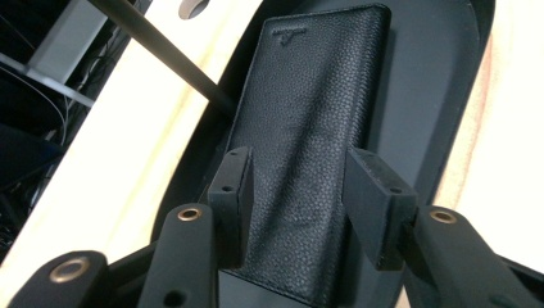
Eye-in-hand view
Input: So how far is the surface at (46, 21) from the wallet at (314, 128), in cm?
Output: 169.6 centimetres
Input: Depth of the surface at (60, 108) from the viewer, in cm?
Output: 152.9 centimetres
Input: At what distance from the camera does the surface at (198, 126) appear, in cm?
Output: 20.2 centimetres
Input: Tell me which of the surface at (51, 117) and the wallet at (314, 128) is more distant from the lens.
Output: The surface at (51, 117)
